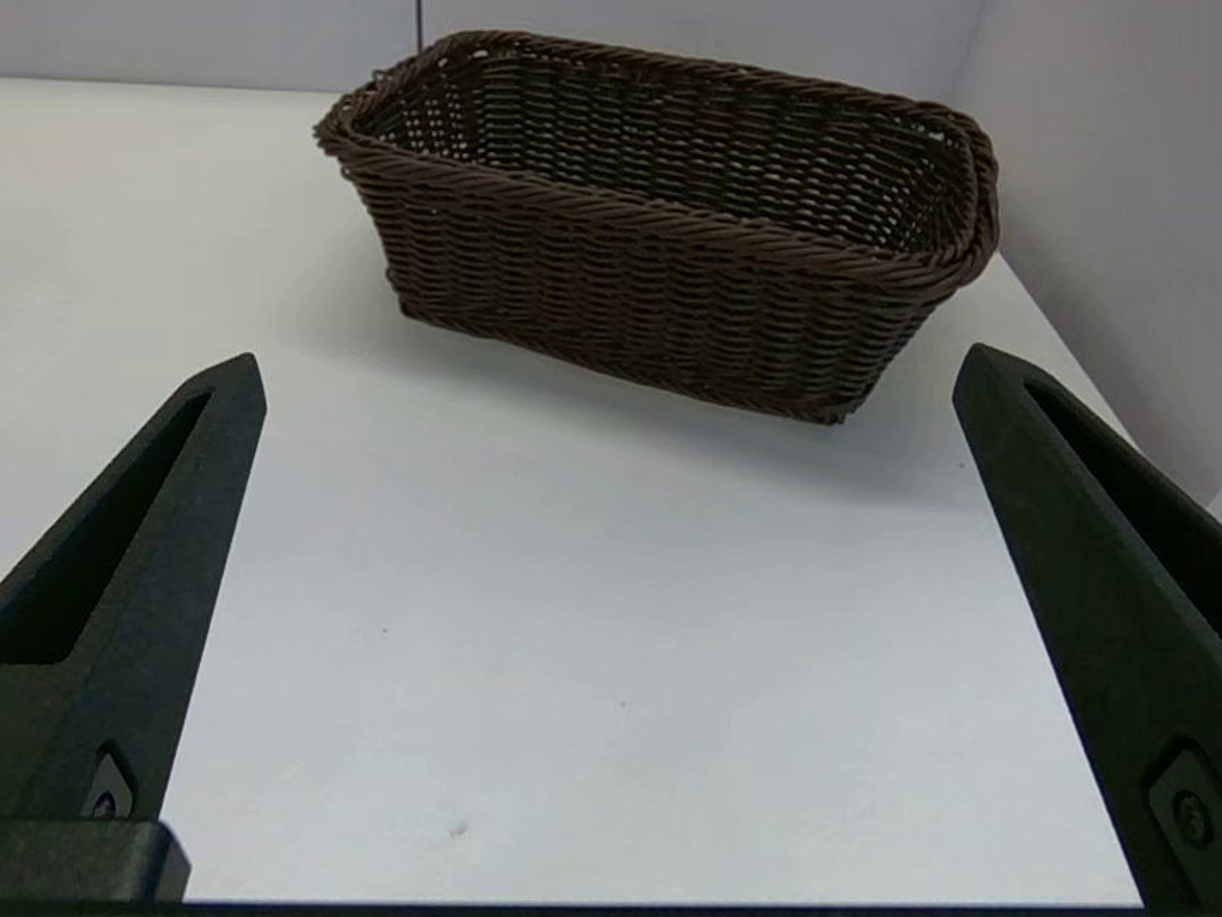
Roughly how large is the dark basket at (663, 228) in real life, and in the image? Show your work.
True size: about 26.0 cm
Edges: (330, 157), (971, 281)
Size in pixels = sqrt((971 - 330)^2 + (281 - 157)^2) = 653 px
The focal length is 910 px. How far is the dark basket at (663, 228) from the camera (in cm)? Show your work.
Distance = focal length * true size / size in pixels = 910 * 26.0 / 653 = 36.2 cm
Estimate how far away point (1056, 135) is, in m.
0.537
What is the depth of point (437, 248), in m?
0.415
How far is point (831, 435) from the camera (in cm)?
40.3
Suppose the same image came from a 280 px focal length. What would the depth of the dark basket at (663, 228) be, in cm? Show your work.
Distance = focal length * true size / size in pixels = 280 * 26.0 / 653 = 11.1 cm
